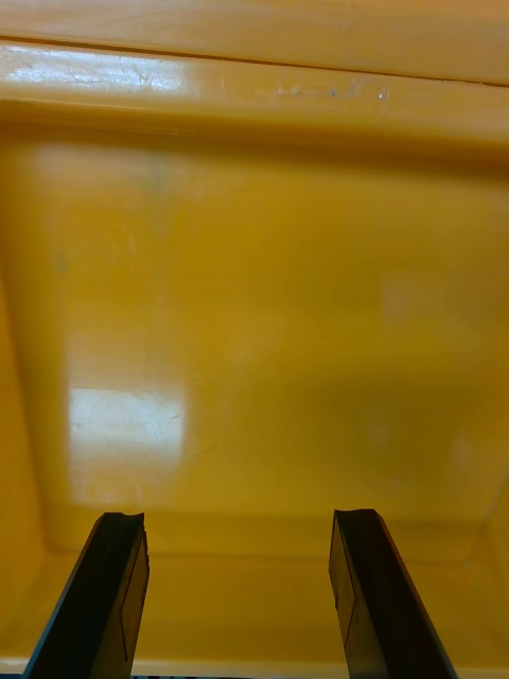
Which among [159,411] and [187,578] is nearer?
[159,411]

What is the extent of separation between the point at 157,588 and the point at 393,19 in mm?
318

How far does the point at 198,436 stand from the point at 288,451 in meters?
0.06

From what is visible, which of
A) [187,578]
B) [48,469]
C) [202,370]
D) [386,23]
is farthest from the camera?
[187,578]

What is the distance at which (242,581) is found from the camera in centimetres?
27.9

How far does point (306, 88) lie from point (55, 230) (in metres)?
0.14

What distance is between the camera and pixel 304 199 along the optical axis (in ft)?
0.64

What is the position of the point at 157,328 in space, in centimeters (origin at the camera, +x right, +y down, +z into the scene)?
(-4.6, -0.1, 22.0)

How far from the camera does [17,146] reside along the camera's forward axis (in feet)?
0.60

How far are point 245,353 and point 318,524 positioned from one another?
0.14m

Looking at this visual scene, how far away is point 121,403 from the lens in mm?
238

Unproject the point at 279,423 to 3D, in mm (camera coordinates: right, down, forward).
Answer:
(21, 56, 245)

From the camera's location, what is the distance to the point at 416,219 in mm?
198

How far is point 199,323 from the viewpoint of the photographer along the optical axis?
8.61 inches

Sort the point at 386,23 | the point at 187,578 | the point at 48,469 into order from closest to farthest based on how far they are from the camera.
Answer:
the point at 386,23, the point at 48,469, the point at 187,578

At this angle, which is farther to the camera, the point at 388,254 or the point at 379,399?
the point at 379,399

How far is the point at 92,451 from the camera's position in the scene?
252 millimetres

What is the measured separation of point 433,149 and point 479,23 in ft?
0.12

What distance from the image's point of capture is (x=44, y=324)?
8.57 inches

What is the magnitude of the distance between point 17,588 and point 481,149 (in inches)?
12.87

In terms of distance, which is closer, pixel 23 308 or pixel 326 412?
pixel 23 308

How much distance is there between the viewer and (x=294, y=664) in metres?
0.24

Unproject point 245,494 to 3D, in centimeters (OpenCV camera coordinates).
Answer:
(0.1, 10.6, 26.7)
